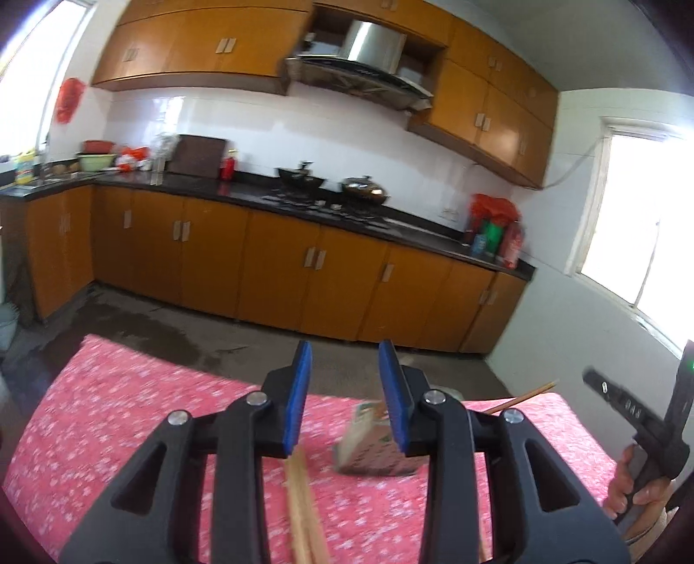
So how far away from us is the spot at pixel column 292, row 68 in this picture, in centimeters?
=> Approximately 117.1 centimeters.
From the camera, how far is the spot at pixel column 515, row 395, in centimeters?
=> Approximately 150.8 centimeters.
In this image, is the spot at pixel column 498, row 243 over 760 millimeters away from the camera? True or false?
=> True.
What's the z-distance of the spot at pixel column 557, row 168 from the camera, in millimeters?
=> Approximately 1392 millimeters.
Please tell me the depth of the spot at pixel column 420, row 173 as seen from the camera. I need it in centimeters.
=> Approximately 178.9 centimeters.
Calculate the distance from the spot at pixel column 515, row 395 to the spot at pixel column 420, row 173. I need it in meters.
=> Approximately 1.771 meters.
